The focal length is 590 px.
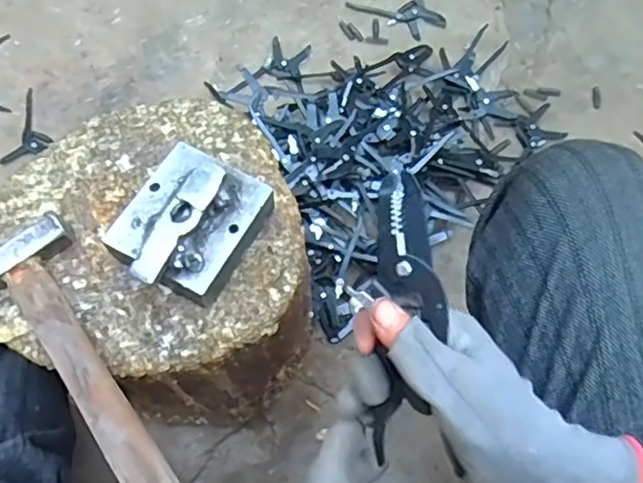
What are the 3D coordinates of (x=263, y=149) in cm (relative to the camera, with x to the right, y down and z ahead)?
(-4.7, -7.4, 48.0)

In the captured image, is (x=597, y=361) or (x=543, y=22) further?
(x=543, y=22)

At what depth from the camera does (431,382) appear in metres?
0.275

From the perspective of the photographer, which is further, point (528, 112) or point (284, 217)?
point (528, 112)

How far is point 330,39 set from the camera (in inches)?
35.63

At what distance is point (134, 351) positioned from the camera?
409 millimetres

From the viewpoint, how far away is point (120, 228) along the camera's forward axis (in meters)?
0.405

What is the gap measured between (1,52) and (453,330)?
2.927ft

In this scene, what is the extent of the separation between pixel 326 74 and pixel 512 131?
0.910 ft

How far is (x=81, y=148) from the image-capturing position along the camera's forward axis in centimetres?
47.3

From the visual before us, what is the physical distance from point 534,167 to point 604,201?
4.9 cm

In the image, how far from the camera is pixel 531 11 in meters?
0.928

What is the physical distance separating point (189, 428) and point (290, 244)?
345 mm

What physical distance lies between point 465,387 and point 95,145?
34.9cm

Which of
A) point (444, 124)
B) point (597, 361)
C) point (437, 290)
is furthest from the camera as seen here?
point (444, 124)

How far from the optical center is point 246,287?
1.407 ft

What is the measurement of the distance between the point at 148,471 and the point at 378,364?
0.164m

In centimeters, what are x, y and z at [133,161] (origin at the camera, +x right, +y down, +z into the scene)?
(-14.8, -6.3, 46.7)

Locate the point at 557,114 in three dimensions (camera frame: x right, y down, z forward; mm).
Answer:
(341, -183, 856)

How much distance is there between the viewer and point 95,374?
0.383m

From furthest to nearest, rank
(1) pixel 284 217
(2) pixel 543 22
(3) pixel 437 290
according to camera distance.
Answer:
(2) pixel 543 22, (1) pixel 284 217, (3) pixel 437 290

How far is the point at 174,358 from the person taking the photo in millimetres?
410

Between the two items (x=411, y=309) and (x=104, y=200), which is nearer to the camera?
(x=411, y=309)
